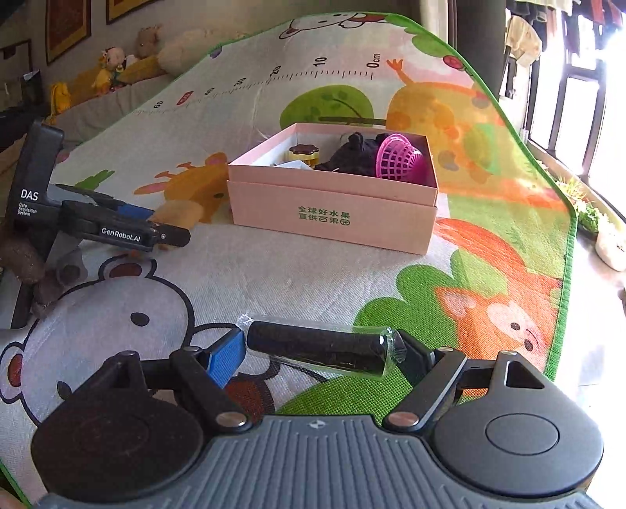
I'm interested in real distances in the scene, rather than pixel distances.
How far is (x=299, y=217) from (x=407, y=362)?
0.615 ft

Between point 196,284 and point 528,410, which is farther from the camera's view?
point 196,284

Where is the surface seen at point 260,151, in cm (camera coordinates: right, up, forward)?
(-6.7, 13.1, 31.6)

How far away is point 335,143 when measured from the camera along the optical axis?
0.391m

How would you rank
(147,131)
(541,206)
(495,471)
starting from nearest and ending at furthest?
(495,471)
(541,206)
(147,131)

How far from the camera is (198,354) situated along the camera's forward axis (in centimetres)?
9.4

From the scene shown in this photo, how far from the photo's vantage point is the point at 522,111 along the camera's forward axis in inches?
86.14

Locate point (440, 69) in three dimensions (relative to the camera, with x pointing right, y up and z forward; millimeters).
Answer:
(232, 373, 432)

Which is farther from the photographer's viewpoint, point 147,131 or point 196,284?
point 147,131

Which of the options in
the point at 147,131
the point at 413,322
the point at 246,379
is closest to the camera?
the point at 246,379

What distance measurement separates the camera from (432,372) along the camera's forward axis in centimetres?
7.9

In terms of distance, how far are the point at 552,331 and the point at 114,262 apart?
41.9 cm

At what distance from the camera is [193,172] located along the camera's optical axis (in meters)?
0.434

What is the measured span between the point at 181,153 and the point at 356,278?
0.480 metres

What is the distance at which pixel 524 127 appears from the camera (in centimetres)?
224.3

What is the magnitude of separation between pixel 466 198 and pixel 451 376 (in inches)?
13.26

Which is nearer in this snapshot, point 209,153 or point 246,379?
point 246,379

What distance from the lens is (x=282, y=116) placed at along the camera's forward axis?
18.51 inches

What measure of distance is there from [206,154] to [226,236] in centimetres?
30.1

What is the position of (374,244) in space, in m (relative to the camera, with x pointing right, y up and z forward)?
(0.051, 0.018, 0.264)

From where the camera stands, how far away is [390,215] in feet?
0.793

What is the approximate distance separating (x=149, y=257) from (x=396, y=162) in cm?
27.7

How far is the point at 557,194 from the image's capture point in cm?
32.1
